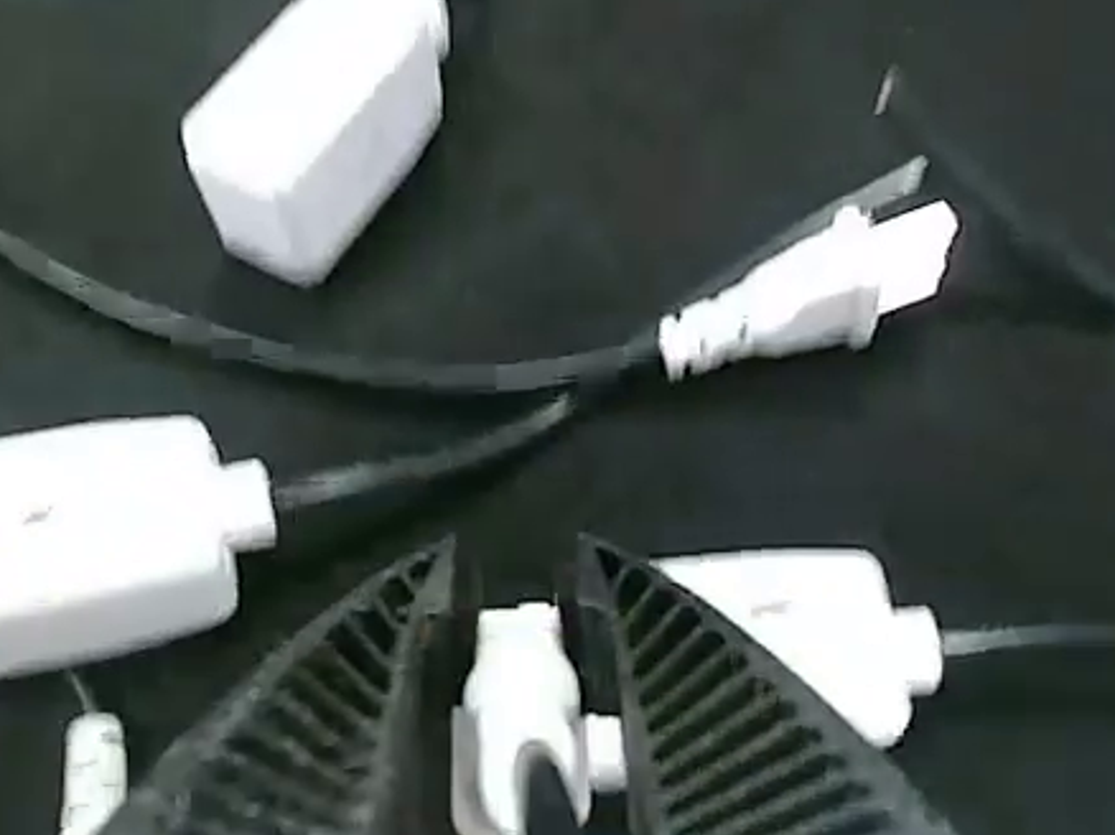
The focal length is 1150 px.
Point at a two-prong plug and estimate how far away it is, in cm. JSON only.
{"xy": [810, 294], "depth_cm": 19.5}
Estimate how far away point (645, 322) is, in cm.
20.7
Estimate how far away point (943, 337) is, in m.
0.209
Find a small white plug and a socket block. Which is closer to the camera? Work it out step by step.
Small white plug: pixel (518, 706), depth ≈ 11.8 cm
Socket block: pixel (36, 543), depth ≈ 16.4 cm
Depths: 11.8 < 16.4
Answer: small white plug
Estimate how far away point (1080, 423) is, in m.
0.203
